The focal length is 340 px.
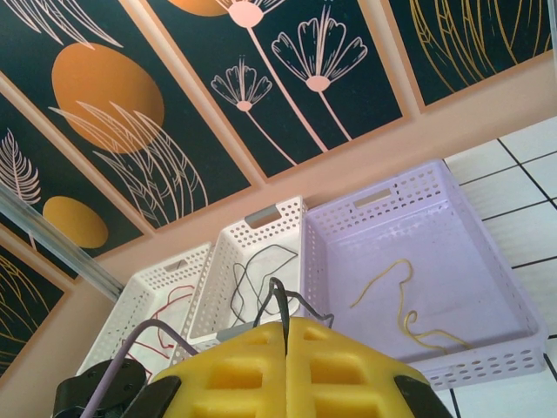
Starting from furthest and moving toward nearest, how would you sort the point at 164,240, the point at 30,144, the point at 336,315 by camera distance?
the point at 164,240
the point at 30,144
the point at 336,315

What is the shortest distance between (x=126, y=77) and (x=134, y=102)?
48 mm

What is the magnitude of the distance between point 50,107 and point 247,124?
0.422 metres

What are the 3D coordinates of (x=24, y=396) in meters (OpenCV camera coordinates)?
(-0.570, 0.413, 0.767)

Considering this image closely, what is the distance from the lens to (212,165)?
0.769m

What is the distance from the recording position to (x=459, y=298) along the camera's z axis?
45.2cm

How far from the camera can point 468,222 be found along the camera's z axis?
485mm

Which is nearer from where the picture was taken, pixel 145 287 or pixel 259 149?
pixel 259 149

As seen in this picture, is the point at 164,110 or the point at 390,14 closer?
the point at 390,14

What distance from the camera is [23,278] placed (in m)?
0.860

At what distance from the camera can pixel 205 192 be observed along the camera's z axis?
81.6 cm

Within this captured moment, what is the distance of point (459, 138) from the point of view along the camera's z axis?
0.674m

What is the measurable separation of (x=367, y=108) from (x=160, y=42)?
40.2 cm

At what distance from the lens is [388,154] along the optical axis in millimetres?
710

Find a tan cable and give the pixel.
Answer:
(401,308)

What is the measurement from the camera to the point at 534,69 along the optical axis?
586mm

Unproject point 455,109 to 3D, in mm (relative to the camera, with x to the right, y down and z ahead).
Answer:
(333, -194, 640)

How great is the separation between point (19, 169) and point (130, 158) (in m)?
0.299

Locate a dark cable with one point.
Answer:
(252, 274)

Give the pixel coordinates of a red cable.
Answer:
(169, 303)

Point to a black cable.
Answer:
[275, 292]
